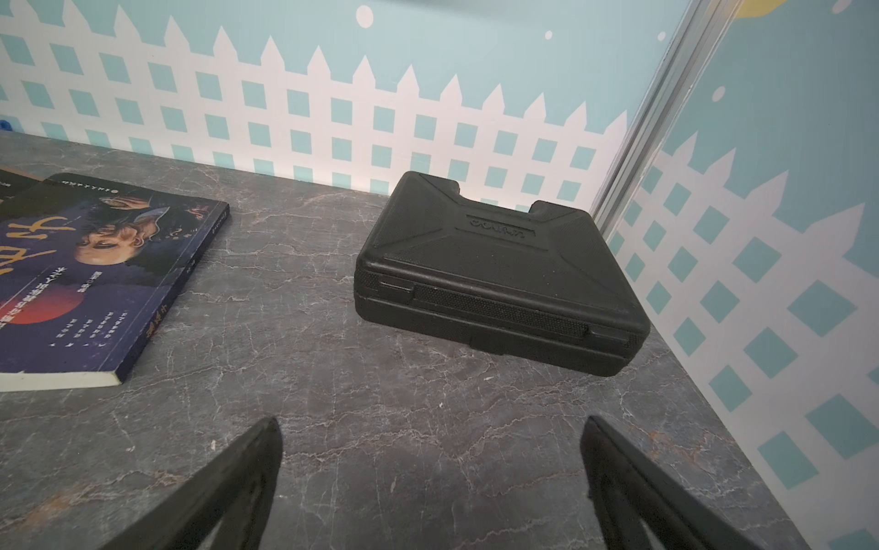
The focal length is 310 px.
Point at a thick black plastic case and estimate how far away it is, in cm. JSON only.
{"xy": [500, 280], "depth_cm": 24.0}
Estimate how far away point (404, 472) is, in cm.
18.4
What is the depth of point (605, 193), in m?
0.498
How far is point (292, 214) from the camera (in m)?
0.378
